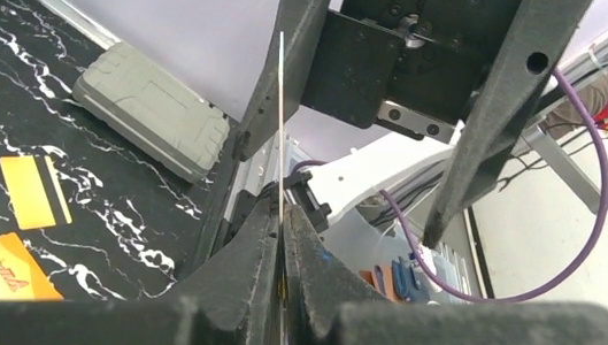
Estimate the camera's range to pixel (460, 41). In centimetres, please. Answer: 22.0
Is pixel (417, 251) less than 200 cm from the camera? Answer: yes
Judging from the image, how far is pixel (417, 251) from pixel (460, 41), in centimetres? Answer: 77.4
